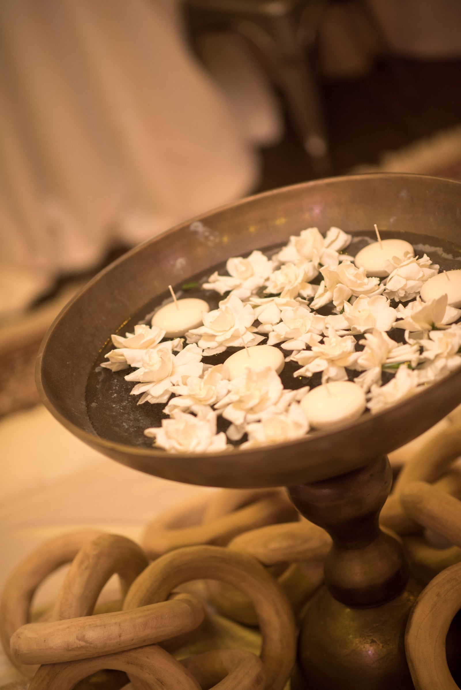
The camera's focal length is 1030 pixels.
A ruler laid along the white gardenia flower at (x=189, y=433) would read about 0.056 meters.
The Euclidean distance from the wooden ring at (x=106, y=631) to the white gardenia flower at (x=189, y=433) measures 0.174 meters.
Between the wooden ring at (x=106, y=631) and the white floating candle at (x=333, y=404), the bigger item is the wooden ring.
Measured from the camera, the wooden ring at (x=106, y=631) is 0.767 meters away.
The camera's distance to the white gardenia flower at (x=189, y=433) comes out to 0.713 meters.
